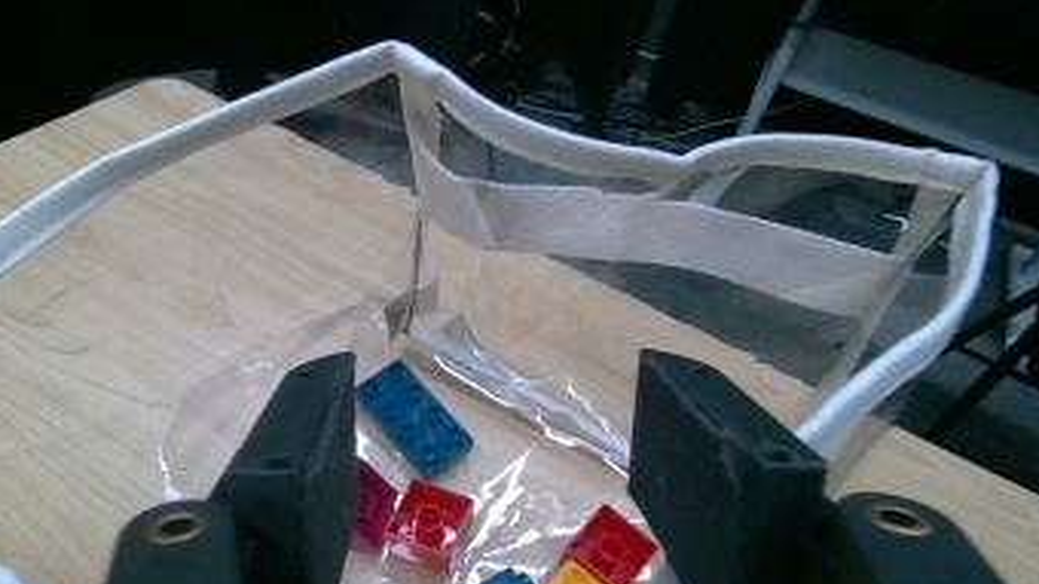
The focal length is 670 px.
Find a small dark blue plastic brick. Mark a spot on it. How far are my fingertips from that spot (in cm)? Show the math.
Where the fingertips would meet: pixel (494, 393), depth ≈ 11.2 cm
Small dark blue plastic brick: pixel (414, 420), depth ≈ 34.1 cm
Forward = object depth - fingertip depth = 34.1 - 11.2 = 22.9 cm
Right of the fingertips ≈ -2.3 cm
Down from the fingertips ≈ 2.7 cm
Total distance = √(forward² + right² + down²) = √(22.9² + (-2.3)² + 2.7²) = 23.2 cm
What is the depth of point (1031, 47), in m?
1.43
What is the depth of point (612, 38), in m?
1.64
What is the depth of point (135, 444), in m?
0.33
